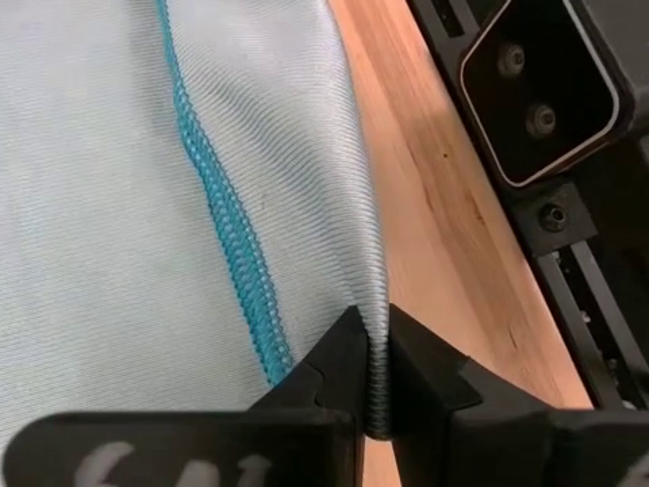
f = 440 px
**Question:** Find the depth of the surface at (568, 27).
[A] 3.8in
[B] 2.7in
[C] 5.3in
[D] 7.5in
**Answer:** [A] 3.8in

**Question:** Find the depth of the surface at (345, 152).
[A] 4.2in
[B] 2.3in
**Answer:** [A] 4.2in

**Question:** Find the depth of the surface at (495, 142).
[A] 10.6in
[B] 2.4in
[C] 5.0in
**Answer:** [C] 5.0in

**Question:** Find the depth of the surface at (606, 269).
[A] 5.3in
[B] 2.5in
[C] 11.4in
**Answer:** [A] 5.3in

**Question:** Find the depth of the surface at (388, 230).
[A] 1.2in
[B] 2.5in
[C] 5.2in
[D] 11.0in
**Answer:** [C] 5.2in

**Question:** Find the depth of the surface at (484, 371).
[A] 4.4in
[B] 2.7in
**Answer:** [B] 2.7in

